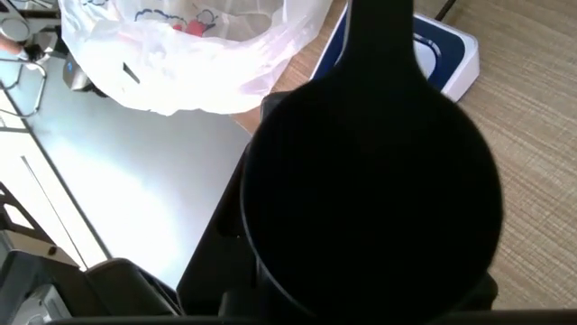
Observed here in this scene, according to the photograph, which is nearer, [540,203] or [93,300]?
[540,203]

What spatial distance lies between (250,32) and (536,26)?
0.261 m

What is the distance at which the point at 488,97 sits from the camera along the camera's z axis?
216 mm

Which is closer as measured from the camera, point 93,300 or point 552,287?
point 552,287

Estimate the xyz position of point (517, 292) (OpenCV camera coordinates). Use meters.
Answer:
(0.162, 0.093, 0.210)

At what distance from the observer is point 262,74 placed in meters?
0.300

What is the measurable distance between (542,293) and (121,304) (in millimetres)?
520

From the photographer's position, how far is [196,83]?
23.9 centimetres

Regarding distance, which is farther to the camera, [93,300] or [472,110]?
[93,300]

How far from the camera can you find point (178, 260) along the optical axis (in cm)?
142.3

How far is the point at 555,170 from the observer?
0.644ft

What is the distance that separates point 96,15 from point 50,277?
366 mm

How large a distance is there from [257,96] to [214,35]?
0.332 feet

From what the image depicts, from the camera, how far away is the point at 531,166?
203 mm

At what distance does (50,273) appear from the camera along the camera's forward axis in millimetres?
421

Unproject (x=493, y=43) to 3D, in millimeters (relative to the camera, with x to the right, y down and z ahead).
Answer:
(148, -85, 213)

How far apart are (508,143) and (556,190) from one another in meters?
0.041

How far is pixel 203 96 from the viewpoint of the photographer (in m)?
0.269

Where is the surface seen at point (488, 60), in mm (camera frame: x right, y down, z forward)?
(145, -74, 216)

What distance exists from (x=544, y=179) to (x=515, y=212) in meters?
0.029

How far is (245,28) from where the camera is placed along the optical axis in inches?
13.52
